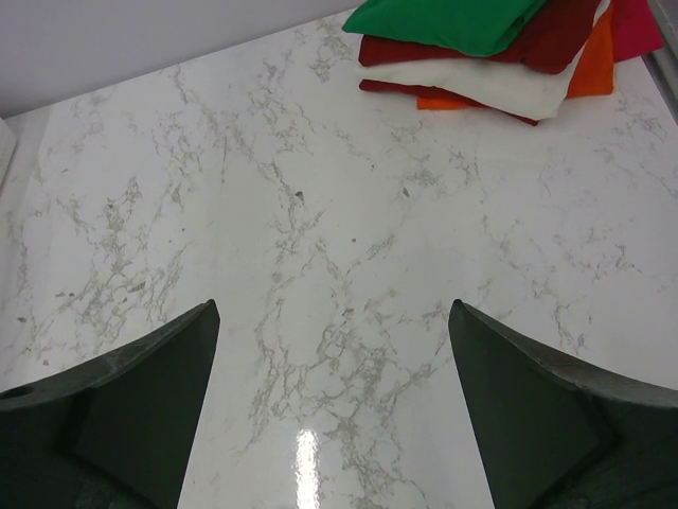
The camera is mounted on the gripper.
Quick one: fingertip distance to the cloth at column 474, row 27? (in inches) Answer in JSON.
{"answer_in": 13.2}
